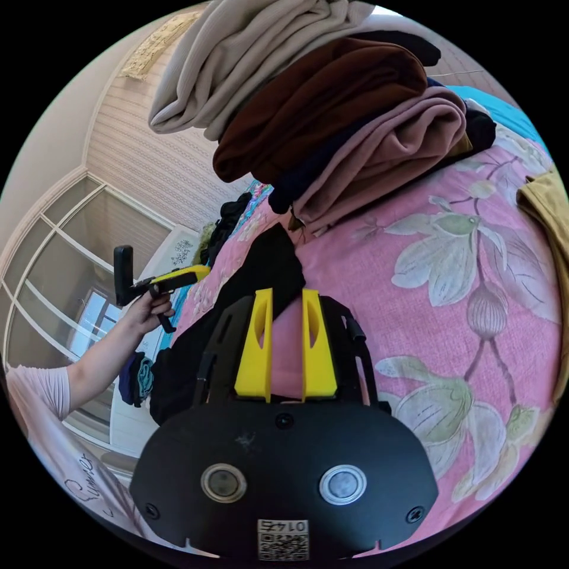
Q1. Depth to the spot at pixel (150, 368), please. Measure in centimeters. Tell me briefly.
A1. The distance from the camera to the spot at pixel (150, 368) is 72.4cm.

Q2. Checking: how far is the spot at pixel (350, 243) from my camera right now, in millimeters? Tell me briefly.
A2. The camera is separated from the spot at pixel (350, 243) by 172mm.

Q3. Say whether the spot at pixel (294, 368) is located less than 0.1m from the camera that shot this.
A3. no

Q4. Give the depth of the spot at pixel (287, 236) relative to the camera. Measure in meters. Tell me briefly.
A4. From the lens, the spot at pixel (287, 236) is about 0.300m away.

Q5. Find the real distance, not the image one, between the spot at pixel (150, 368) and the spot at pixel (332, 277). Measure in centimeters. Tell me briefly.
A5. From the spot at pixel (150, 368) to the spot at pixel (332, 277) it is 111.4cm.

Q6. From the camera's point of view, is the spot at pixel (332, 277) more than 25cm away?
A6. no

